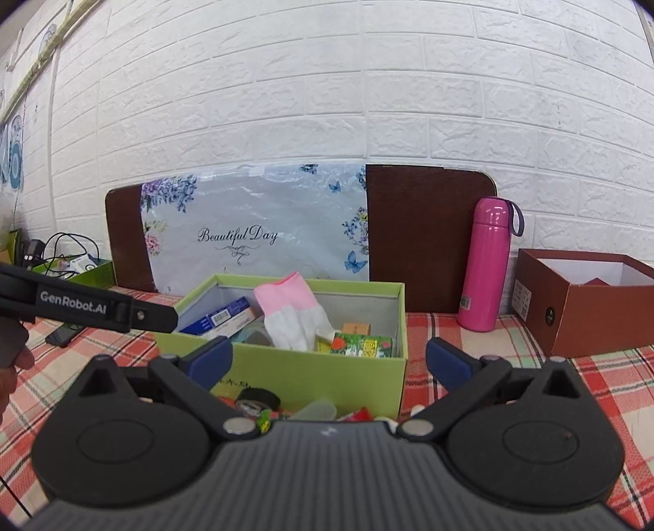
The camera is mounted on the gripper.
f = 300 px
* **pixel 527,325 depth (from camera):** 39.3cm
* **depth reading for pixel 122,109:** 54.6cm
* **pixel 376,14 depth:** 39.0cm
* **pixel 357,69 z-depth:** 43.2cm
* **which nearer pixel 440,18 or pixel 211,52:** pixel 440,18
* **distance camera to pixel 266,158:** 51.3cm
* **pixel 211,52 distance from pixel 376,14:** 32.5cm
